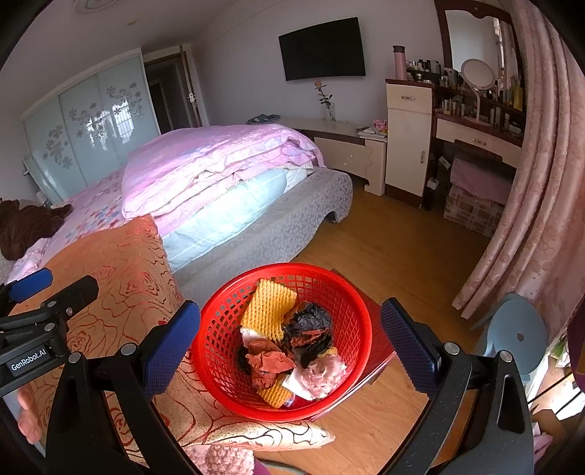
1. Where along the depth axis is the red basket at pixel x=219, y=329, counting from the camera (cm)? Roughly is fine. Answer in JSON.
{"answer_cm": 28}
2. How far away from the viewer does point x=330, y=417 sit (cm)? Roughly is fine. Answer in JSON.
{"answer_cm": 53}
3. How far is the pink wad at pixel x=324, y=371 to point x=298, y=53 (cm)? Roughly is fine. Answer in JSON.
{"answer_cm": 228}
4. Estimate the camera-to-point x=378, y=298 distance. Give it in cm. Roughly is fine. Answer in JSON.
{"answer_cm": 85}
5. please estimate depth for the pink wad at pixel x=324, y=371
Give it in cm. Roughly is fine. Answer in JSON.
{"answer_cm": 23}
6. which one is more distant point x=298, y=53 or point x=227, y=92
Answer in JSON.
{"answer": "point x=227, y=92"}
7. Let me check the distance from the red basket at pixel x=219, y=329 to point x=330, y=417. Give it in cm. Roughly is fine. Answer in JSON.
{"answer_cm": 55}
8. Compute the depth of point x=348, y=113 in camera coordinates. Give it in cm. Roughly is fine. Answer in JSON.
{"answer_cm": 166}
